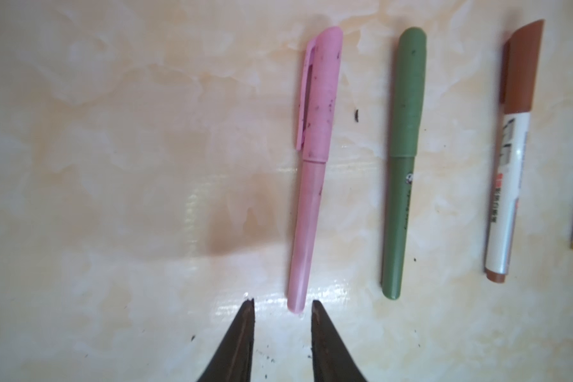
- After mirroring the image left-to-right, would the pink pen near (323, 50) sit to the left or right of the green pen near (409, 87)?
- right
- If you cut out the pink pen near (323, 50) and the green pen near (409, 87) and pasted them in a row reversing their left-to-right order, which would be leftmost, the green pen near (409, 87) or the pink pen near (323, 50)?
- the green pen
